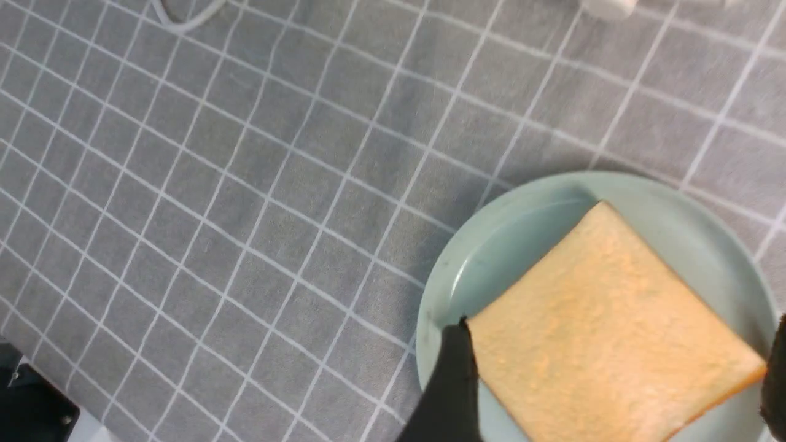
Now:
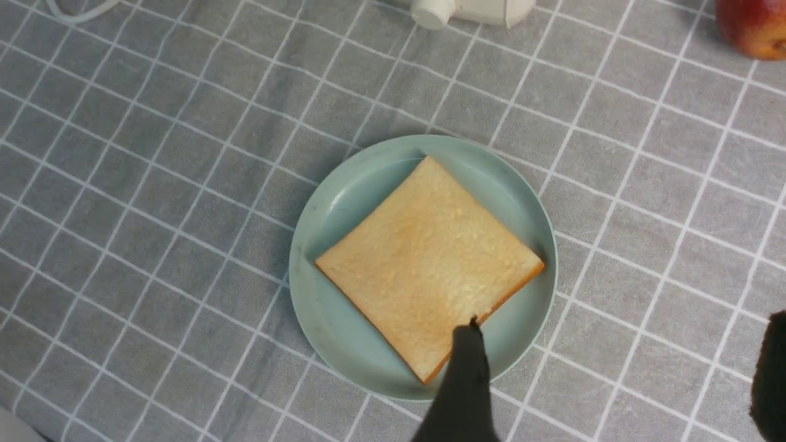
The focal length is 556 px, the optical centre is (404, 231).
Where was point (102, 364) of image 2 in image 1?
[223, 420]
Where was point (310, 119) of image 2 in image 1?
[441, 144]
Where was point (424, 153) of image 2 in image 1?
[592, 194]
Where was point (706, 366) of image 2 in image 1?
out of view
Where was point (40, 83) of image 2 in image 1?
[154, 104]
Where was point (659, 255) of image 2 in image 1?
out of view
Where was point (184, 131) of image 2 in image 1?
[300, 160]
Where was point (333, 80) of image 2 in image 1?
[470, 92]
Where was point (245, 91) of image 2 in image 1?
[366, 109]
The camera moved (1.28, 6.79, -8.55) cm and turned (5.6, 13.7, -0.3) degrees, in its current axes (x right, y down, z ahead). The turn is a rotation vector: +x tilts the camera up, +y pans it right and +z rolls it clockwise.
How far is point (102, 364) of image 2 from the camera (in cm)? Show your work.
Same point in image 1: (223, 420)
Lens distortion: small
Corrected for the turn = (223, 420) rotated by (-5.6, -13.7, 0.3) degrees = (47, 509)
Disparity in y = 509 − 364 = 145 px
Pixels from centre = 509 − 231 = 278 px
Depth = (focal length × move down − pixels from centre × move ahead) / disparity = (556 × 6.79 − 278 × (-8.55)) / 145 = (3775.24 − (-2376.9)) / 145 = 6152.14 / 145 = 42.4 cm
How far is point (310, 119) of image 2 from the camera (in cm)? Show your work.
Same point in image 1: (441, 144)
Lens distortion: small
Corrected for the turn = (441, 144) rotated by (-5.6, -13.7, 0.3) degrees = (308, 198)
Disparity in y = 198 − 119 = 79 px
Pixels from centre = 198 − 231 = -33 px
Depth = (focal length × move down − pixels from centre × move ahead) / disparity = (556 × 6.79 − (-33) × (-8.55)) / 79 = (3775.24 − 282.15) / 79 = 3493.09 / 79 = 44.2 cm
